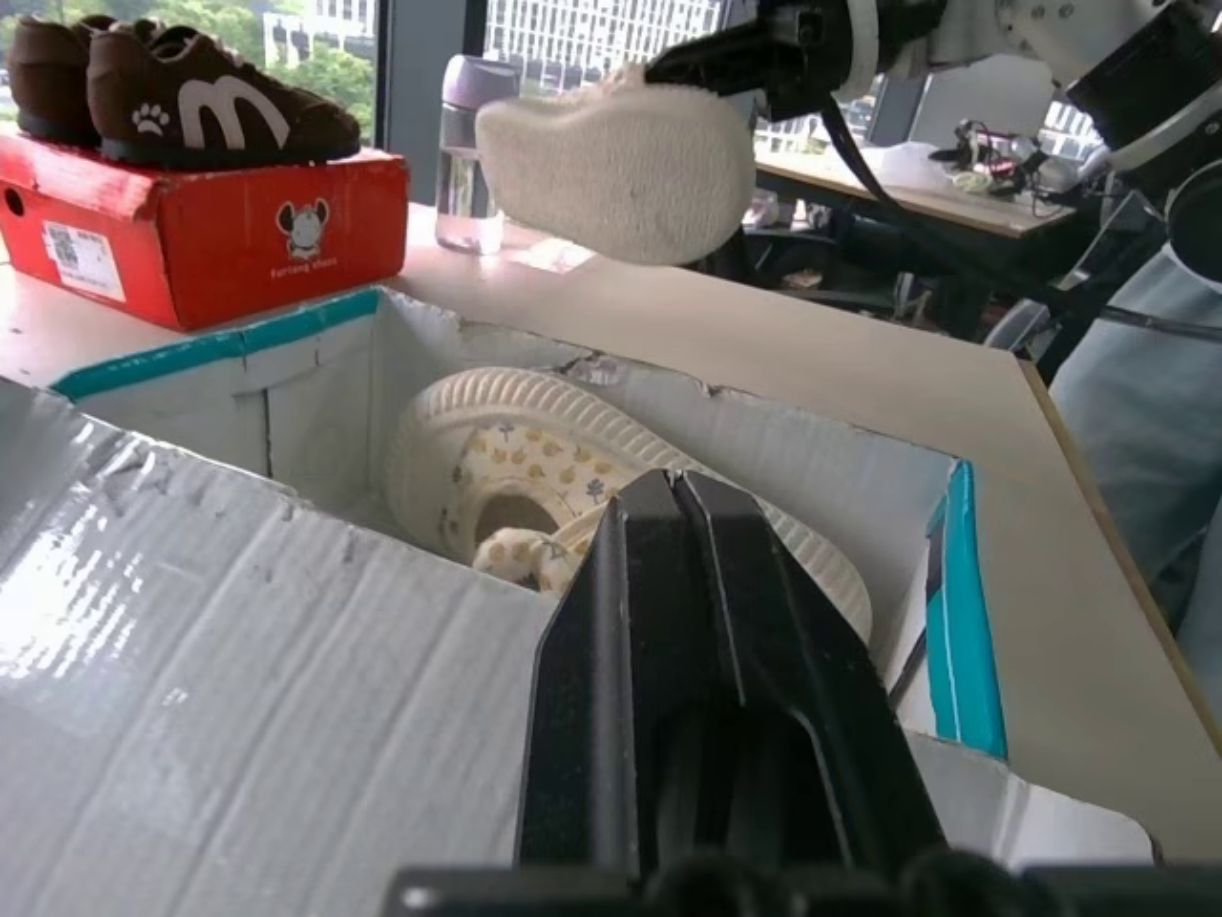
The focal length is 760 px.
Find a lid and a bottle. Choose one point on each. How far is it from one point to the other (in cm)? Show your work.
Lid: pixel (478, 81), depth ≈ 63.5 cm
Bottle: pixel (468, 214), depth ≈ 68.1 cm
Gap across the image ≈ 10.1 cm
Depth gap = 68.1 - 63.5 = 4.6 cm
Total distance = sqrt(gap across the image^2 + depth gap^2) = sqrt(10.1^2 + 4.6^2) = 11.1 cm
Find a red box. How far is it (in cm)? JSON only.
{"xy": [184, 249], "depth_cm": 42.0}
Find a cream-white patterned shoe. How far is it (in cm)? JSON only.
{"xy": [506, 459], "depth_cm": 24.8}
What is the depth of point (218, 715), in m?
0.140
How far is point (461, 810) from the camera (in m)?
0.128
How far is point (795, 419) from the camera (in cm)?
24.9
